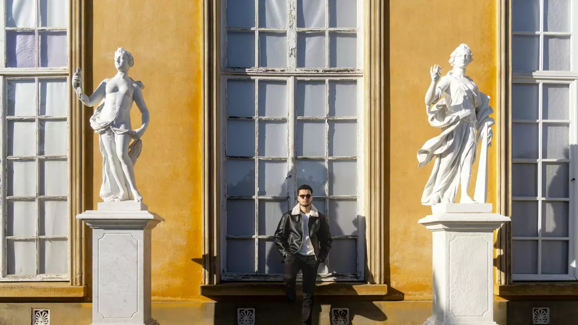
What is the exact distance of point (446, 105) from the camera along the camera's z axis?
6.52 meters

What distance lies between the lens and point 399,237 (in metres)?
7.29

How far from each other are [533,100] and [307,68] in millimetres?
2428

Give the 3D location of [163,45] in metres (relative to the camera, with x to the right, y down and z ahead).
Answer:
(-1.26, -1.17, 7.30)

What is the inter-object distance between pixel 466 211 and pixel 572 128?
202cm

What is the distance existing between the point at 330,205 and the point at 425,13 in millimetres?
2191

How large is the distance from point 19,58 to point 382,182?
395cm

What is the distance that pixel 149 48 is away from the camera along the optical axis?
7293 mm

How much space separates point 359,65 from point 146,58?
7.19ft

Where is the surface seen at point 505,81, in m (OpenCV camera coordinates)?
(2.20, -0.83, 7.36)

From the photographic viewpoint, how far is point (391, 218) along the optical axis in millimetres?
7293

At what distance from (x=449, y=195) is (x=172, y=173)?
2705 mm

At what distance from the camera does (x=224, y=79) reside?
24.6 ft

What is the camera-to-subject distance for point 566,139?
25.2 feet

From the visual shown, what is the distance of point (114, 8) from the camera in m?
7.32

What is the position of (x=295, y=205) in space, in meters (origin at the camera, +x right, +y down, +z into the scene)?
(0.07, 0.44, 7.39)

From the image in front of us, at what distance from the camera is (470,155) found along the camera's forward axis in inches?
257

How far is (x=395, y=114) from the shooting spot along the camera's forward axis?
24.1ft
